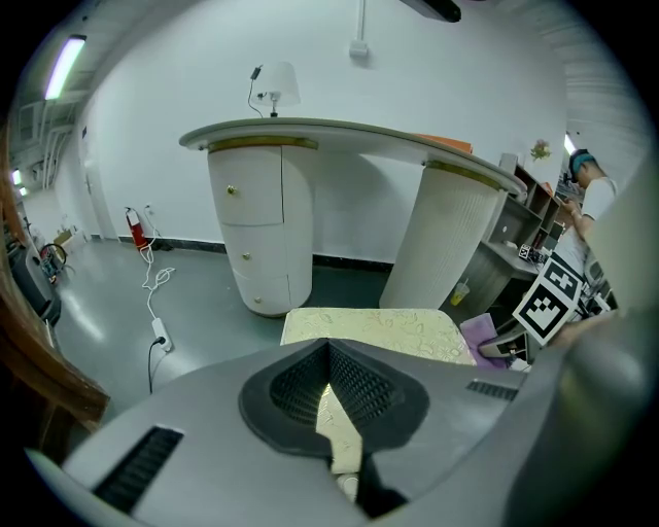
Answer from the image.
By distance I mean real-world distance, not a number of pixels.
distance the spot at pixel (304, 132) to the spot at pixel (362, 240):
31 inches
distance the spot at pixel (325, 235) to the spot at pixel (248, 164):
27 inches
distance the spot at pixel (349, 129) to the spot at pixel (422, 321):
17 inches
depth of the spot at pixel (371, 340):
9 inches
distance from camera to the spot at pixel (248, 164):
14 inches
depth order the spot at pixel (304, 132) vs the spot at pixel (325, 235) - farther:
the spot at pixel (325, 235)
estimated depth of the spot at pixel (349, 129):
11 inches
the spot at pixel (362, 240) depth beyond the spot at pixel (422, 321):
29 inches
